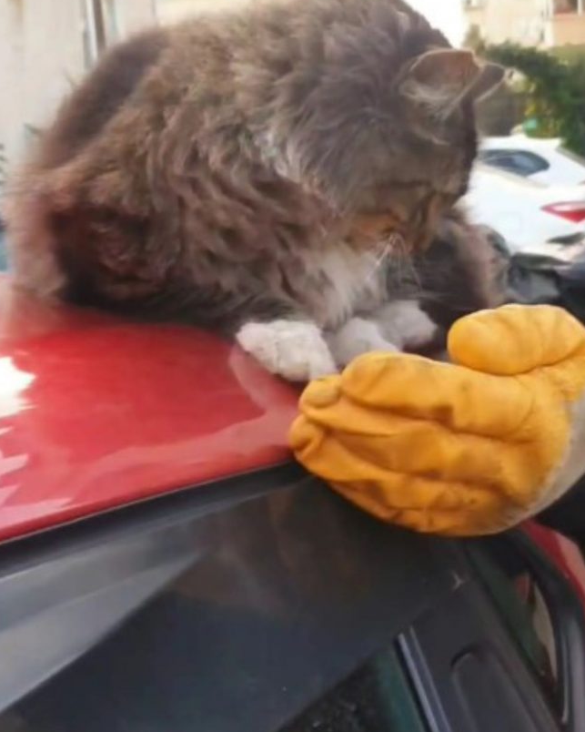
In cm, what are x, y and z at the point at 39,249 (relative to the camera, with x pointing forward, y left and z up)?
(186, 38, 17)

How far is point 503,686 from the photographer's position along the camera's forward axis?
121 centimetres

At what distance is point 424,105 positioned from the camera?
7.73 feet

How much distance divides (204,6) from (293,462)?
1.79 meters

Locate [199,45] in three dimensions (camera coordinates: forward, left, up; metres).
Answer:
(2.13, 0.16, 0.55)

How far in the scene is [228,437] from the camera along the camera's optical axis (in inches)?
43.2

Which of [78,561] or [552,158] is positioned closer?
[78,561]

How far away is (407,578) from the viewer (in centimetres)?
117

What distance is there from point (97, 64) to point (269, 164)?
41 cm

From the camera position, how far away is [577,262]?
9.98ft

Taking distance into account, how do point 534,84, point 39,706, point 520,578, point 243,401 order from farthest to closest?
point 534,84
point 520,578
point 243,401
point 39,706

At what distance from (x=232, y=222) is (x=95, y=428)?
36.2 inches

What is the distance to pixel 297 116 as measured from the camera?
214 centimetres

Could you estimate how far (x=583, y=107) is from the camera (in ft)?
73.5

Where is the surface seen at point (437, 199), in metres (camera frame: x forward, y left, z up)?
(2.49, -0.29, 0.33)

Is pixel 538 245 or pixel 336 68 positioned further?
pixel 538 245

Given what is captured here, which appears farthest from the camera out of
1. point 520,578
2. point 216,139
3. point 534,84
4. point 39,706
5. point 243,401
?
point 534,84

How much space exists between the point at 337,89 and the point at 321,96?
4 centimetres

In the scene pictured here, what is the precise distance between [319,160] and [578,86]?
2131 centimetres

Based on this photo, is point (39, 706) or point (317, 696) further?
point (317, 696)

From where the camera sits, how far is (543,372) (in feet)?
4.04

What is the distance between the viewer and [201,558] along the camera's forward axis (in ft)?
3.18

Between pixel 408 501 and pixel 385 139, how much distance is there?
1359mm
